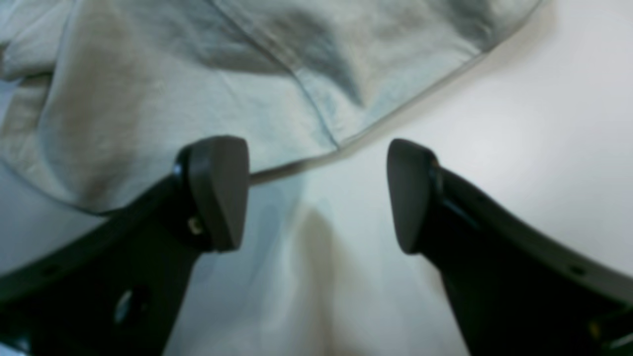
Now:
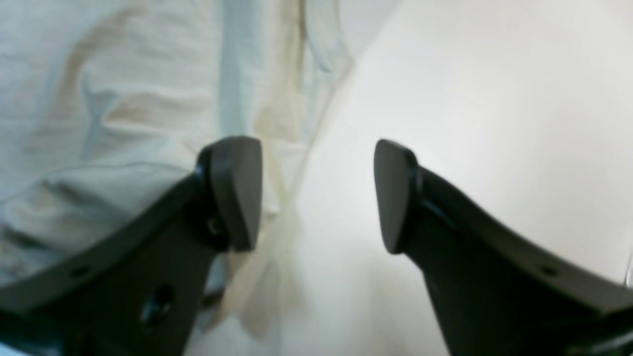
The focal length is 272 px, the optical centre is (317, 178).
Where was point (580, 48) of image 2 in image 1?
out of view
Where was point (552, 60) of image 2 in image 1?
out of view
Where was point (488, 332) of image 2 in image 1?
on the gripper
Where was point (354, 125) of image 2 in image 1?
[595, 45]
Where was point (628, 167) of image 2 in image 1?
out of view
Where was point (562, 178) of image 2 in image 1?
out of view
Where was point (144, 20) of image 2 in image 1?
out of view
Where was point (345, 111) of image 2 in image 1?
[586, 24]
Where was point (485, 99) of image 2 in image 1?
out of view
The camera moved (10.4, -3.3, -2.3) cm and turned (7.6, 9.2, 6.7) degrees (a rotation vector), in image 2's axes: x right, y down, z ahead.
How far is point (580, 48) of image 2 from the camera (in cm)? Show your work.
Same point in image 1: out of view, so can't triangulate
Depth by eye ~ 29.4 cm
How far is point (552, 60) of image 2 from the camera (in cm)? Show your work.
Same point in image 1: out of view, so can't triangulate
Depth by eye ~ 28.3 cm
